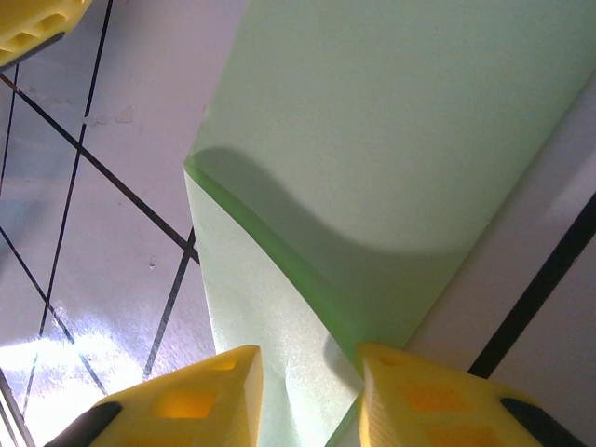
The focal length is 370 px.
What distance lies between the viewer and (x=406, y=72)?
9.0 centimetres

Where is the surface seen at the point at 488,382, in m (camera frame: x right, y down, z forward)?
(0.036, 0.029, 0.068)

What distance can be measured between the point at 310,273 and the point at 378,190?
0.032 meters

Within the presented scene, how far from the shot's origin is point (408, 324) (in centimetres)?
9.2

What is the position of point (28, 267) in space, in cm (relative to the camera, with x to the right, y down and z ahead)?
(-17.6, 2.6, 23.9)

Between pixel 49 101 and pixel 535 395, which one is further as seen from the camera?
pixel 49 101

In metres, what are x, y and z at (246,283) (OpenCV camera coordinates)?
(-0.017, 0.019, 0.124)

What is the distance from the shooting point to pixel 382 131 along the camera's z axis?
0.094 metres

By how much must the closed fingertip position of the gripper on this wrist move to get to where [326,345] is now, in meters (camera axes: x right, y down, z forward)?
(0.006, 0.000, 0.013)

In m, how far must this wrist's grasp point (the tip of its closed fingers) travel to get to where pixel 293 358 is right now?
0.022

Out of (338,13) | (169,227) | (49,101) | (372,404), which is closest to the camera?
(372,404)

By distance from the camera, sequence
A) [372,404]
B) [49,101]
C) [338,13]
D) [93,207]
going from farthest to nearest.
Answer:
1. [49,101]
2. [93,207]
3. [338,13]
4. [372,404]

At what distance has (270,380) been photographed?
0.120 m

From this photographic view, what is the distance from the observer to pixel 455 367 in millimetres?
86

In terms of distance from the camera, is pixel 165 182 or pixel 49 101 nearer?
pixel 165 182

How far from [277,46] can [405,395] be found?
0.331ft

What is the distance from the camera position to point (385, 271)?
0.095m

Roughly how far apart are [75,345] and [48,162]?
0.107 meters

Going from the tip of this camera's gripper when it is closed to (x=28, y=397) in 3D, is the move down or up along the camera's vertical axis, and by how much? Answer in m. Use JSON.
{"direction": "down", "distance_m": 0.081}

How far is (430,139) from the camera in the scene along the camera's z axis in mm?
87

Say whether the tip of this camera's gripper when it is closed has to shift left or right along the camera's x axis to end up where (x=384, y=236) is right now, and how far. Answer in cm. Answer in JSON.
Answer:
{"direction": "right", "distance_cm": 2.0}

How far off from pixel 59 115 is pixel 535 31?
22.3 centimetres

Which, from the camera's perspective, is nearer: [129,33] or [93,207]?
[129,33]

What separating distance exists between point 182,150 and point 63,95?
0.359ft

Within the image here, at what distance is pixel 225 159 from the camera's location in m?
0.127

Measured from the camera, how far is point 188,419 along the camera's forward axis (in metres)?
0.060

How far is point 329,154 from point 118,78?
0.119 metres
